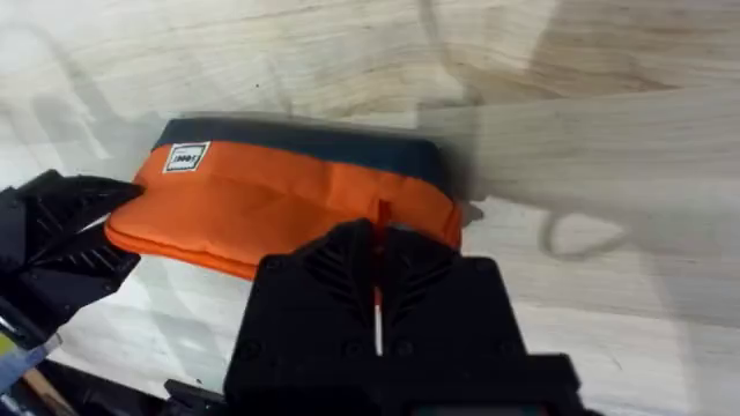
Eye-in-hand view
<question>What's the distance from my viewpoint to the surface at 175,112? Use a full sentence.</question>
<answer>By my estimate, the surface at 175,112 is 31.5 centimetres from the camera.</answer>
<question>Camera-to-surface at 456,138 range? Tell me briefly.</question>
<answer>The surface at 456,138 sits 23.3 centimetres from the camera.</answer>
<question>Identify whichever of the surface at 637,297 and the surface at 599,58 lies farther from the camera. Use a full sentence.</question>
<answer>Checking the surface at 637,297 against the surface at 599,58, the farther from the camera turns out to be the surface at 637,297.</answer>
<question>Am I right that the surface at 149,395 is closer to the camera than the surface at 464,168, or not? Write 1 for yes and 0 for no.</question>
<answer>0</answer>
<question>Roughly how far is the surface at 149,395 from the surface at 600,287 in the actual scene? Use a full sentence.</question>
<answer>In the real scene, the surface at 149,395 and the surface at 600,287 are separated by 75.8 centimetres, point to point.</answer>
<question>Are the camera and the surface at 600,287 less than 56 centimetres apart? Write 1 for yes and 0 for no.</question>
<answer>1</answer>
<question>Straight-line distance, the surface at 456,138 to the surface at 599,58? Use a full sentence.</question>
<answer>The distance separating the surface at 456,138 and the surface at 599,58 is roughly 7.7 centimetres.</answer>
